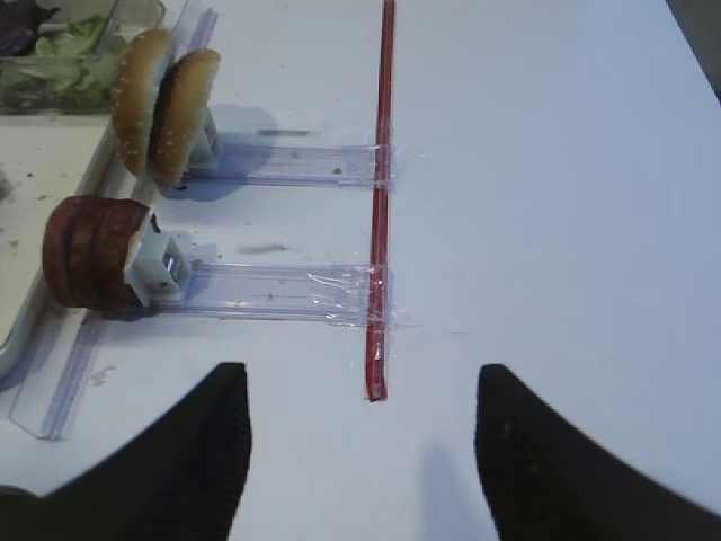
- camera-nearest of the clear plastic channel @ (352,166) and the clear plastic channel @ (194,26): the clear plastic channel @ (352,166)
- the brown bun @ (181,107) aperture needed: 27 mm
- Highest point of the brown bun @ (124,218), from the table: 58 mm
